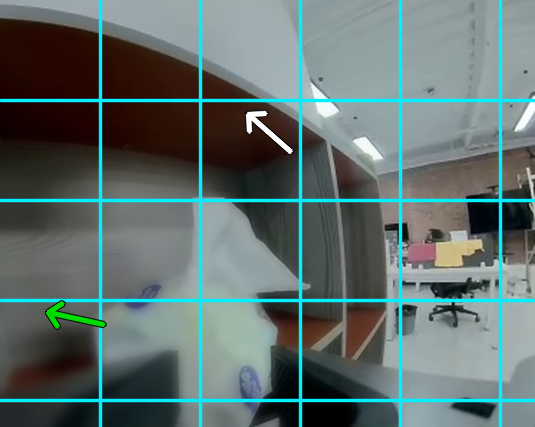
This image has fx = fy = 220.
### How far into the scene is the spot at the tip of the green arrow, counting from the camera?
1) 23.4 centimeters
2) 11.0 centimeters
2

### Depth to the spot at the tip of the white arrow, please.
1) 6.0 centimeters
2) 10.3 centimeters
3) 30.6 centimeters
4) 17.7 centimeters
4

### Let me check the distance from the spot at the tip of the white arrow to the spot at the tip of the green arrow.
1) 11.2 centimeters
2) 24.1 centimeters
2

